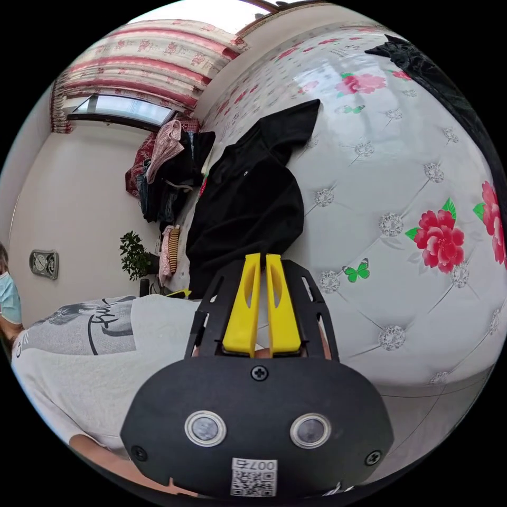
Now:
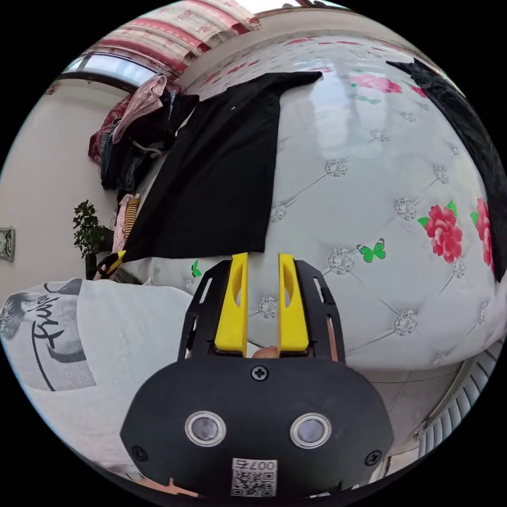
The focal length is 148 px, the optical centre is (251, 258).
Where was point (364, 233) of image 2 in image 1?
[348, 255]
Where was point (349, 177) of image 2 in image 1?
[335, 204]
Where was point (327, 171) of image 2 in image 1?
[316, 202]
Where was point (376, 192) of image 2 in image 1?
[360, 214]
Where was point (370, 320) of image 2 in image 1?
[356, 334]
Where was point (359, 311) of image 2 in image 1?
[346, 326]
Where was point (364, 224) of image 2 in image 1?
[349, 247]
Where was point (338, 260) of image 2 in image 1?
[326, 281]
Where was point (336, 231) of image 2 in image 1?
[324, 256]
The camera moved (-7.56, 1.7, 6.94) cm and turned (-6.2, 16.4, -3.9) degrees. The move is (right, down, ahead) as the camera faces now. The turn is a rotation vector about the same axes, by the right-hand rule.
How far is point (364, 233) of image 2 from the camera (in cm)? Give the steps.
Match in image 1: (348, 255)
Lens distortion: too large to triangulate
Estimated depth ~ 18.7 cm
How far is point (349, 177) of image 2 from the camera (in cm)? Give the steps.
Match in image 1: (335, 204)
Lens distortion: too large to triangulate
Estimated depth ~ 20.1 cm
